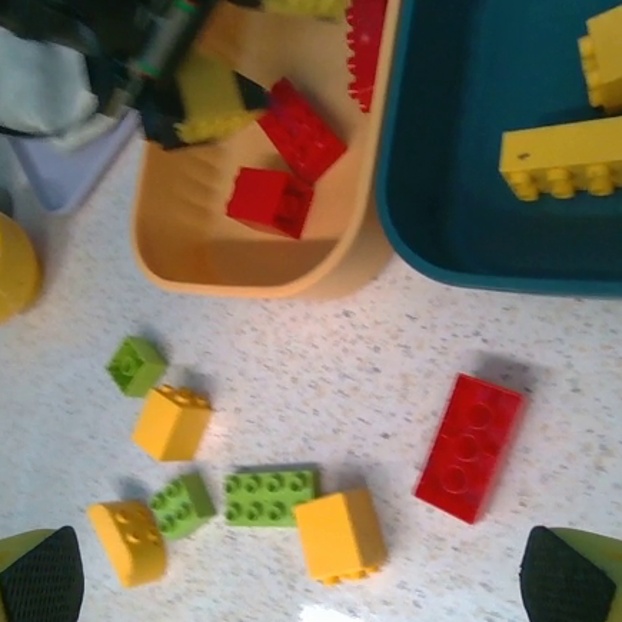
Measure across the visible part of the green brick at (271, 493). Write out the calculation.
True span ≈ 3.0 cm
Opposite edges: (271, 472), (271, 525)
Apparent span = 525 − 472 = 53 px
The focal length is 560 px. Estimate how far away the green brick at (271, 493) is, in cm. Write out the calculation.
Distance = focal length × true span / apparent span = 560 × 3.0 / 53 = 31.7 cm
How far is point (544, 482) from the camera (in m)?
0.26
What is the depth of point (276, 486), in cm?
32.8
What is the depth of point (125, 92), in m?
0.25
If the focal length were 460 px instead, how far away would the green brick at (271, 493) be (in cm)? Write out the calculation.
Distance = focal length × true span / apparent span = 460 × 3.0 / 53 = 26.0 cm
